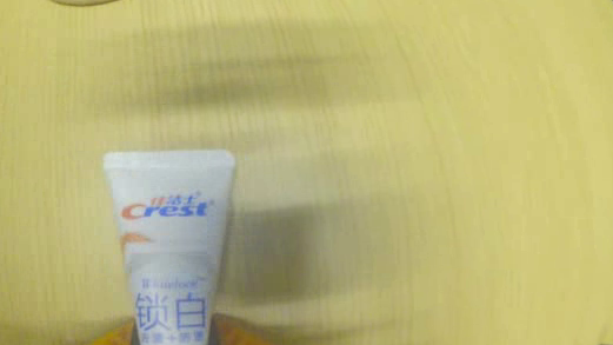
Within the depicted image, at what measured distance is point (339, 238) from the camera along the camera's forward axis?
167mm

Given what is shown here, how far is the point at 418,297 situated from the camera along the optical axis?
171mm

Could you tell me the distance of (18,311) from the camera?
0.13 meters

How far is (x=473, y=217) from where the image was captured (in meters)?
0.18

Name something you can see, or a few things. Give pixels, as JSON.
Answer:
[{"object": "toothpaste", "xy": [170, 257]}]

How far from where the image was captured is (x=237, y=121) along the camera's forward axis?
16.6 cm

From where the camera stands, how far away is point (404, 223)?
0.17m

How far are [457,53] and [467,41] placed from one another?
0.02 meters

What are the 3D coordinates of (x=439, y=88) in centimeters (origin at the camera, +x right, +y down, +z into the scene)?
(7.5, -4.8, 19.4)

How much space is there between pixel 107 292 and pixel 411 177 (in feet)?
0.49

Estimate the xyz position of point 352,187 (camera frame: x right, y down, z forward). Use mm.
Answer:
(21, 8, 172)

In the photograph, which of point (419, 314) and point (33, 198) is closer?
point (33, 198)

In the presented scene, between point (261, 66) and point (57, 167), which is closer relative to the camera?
point (57, 167)

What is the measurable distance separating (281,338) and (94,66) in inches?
6.70

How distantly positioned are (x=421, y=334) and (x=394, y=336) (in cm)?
1.6

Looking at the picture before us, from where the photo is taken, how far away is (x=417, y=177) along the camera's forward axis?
18.1cm

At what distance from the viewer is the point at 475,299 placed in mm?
178
